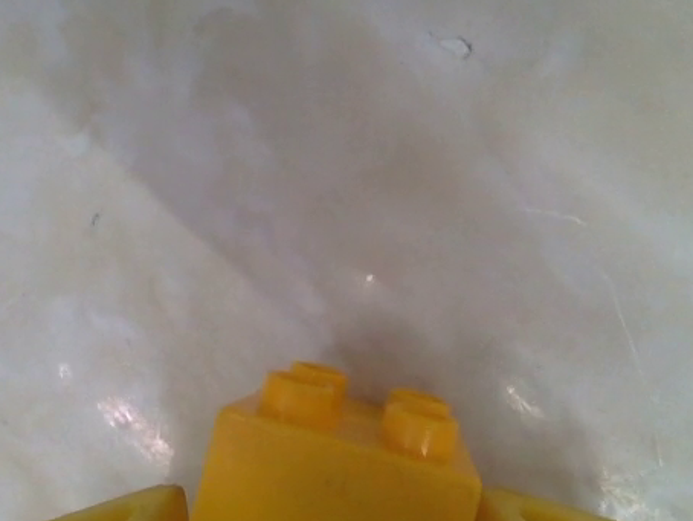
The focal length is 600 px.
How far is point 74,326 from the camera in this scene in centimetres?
10.5

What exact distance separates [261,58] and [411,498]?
7.5 cm

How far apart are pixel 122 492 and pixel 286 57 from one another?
0.265 ft

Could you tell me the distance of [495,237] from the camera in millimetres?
99

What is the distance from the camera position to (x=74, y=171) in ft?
0.350

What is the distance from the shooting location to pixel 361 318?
0.100m

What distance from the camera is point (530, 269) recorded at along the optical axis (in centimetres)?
9.8

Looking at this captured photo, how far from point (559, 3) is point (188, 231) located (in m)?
0.072

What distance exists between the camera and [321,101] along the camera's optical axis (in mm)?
103

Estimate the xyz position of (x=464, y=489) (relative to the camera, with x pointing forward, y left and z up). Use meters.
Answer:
(0.071, -0.014, -0.027)

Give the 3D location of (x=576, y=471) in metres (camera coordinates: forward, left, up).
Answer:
(0.094, -0.036, -0.033)

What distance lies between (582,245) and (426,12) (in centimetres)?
4.6

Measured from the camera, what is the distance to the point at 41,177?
0.107 m

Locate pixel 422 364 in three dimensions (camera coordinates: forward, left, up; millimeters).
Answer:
(98, -12, -17)

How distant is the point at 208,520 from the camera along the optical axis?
0.238 ft

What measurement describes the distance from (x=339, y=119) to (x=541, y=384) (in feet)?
0.179

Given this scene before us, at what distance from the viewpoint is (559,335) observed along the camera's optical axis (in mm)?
97

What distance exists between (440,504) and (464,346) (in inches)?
1.25
